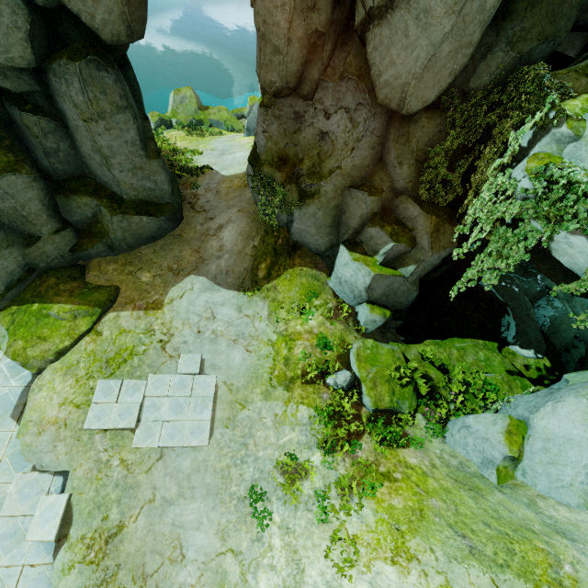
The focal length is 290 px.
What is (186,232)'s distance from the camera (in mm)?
14570

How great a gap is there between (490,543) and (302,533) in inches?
187

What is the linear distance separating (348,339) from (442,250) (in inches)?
185

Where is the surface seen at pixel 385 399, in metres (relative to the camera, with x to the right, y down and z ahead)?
(3.26, 3.75, 10.47)

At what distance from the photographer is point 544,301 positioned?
53.4ft

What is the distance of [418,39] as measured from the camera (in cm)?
727

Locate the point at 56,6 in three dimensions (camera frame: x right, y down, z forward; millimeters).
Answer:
(-6892, -8331, 8531)

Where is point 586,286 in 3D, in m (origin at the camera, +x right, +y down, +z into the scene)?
(6.43, -0.17, 6.46)

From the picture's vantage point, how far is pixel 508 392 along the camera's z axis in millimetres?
11320

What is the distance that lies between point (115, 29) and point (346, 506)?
1591 centimetres

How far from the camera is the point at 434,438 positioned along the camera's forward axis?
9945 mm

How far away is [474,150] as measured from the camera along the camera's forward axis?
388 inches

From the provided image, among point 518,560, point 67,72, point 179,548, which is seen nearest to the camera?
point 518,560

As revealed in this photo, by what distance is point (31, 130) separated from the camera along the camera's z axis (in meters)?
10.9

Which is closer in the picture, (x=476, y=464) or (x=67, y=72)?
(x=476, y=464)

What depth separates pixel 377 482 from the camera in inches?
344

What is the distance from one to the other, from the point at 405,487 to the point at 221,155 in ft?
63.6

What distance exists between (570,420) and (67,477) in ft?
46.7

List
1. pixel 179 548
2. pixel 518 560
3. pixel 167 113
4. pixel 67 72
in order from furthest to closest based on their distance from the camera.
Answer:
pixel 167 113 > pixel 67 72 > pixel 179 548 > pixel 518 560

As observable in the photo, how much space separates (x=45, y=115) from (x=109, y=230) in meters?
4.40

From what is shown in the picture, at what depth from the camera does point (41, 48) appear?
30.2 ft

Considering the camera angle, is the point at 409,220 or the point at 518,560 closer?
the point at 518,560

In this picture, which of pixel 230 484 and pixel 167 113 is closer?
pixel 230 484
